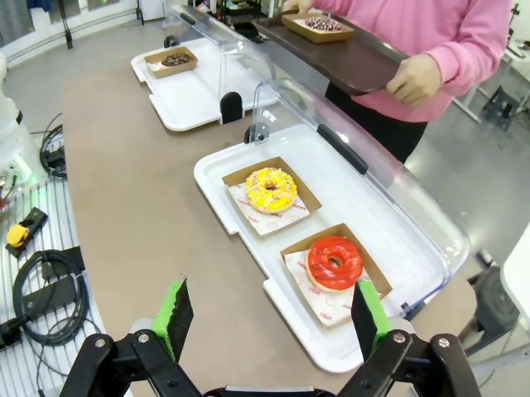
What would you say the width of the yellow donut located at (269, 188) is? Somewhere near 92 millimeters.
